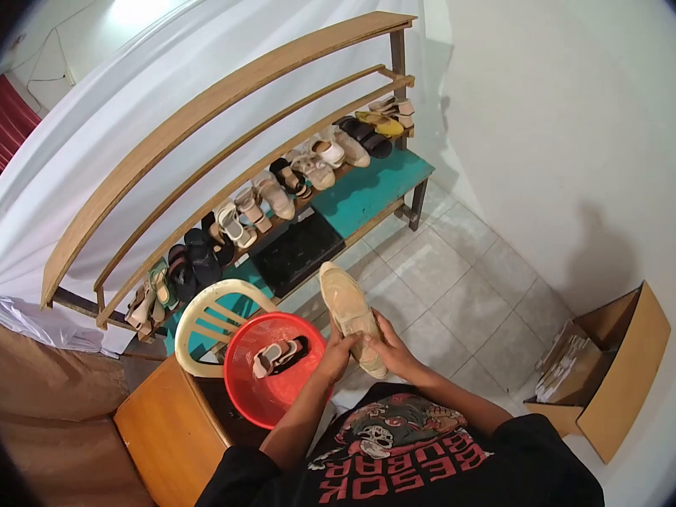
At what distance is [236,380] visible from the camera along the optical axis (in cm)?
93.9

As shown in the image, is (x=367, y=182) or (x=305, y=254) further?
(x=367, y=182)

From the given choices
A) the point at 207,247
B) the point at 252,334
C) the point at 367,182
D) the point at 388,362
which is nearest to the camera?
the point at 388,362

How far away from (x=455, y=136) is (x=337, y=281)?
4.290ft

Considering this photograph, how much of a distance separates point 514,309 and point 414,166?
107.7cm

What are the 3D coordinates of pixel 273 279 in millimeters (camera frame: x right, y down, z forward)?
(-338, 134, 1324)

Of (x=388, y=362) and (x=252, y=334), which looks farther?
(x=252, y=334)

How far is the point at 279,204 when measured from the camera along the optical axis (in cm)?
88.7

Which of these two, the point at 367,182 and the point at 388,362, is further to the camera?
the point at 367,182

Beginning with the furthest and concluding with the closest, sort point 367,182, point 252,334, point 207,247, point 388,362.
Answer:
1. point 367,182
2. point 252,334
3. point 207,247
4. point 388,362

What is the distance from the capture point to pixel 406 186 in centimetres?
112.8

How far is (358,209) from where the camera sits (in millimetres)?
1117

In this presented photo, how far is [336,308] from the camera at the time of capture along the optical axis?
53.4 centimetres

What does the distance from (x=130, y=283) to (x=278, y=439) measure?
0.683 meters

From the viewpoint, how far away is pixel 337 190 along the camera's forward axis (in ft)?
3.899

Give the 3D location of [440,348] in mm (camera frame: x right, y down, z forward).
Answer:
(575, 546, 1331)

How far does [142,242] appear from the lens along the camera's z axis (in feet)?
4.720

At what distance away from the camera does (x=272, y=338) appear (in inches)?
44.10

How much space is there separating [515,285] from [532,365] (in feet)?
1.762

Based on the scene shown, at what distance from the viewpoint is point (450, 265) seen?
1524 millimetres

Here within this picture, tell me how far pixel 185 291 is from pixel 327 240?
58.6 centimetres

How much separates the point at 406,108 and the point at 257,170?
0.637 m

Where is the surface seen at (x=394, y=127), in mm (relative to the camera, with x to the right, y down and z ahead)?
(221, -506, 943)
